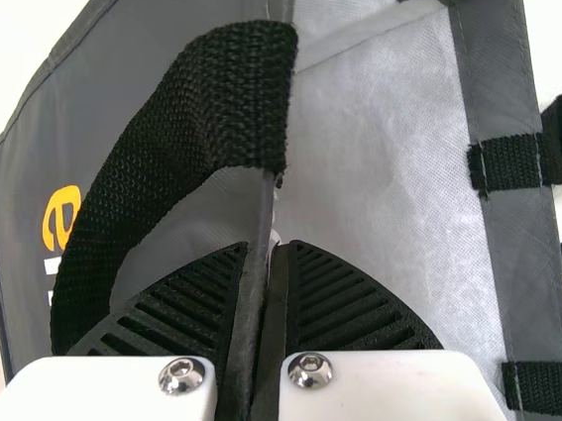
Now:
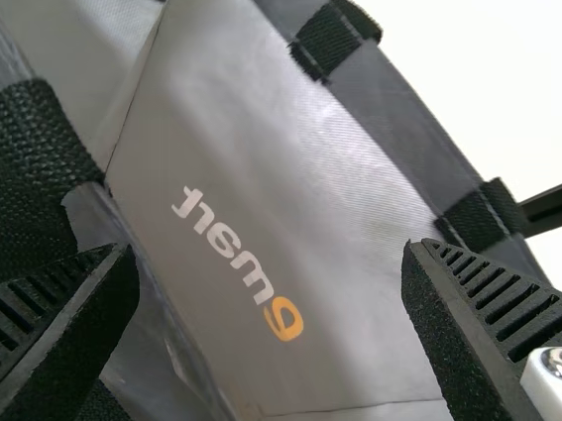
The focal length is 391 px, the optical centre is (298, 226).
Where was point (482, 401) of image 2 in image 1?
on the gripper
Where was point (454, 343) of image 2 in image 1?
on the gripper
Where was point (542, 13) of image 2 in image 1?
out of view
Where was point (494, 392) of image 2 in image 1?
on the gripper
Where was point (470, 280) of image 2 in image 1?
on the gripper
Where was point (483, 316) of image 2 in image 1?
on the gripper
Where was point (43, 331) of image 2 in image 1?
on the gripper
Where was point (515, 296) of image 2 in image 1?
on the gripper
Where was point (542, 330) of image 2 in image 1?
on the gripper
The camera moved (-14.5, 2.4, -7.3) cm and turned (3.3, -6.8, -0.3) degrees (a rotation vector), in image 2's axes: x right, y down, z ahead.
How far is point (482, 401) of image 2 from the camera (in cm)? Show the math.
Same point in image 1: it moves with the camera, so can't triangulate
Estimated depth: about 6.8 cm
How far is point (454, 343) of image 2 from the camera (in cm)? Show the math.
Same point in image 1: it moves with the camera, so can't triangulate
Estimated depth: about 8.1 cm
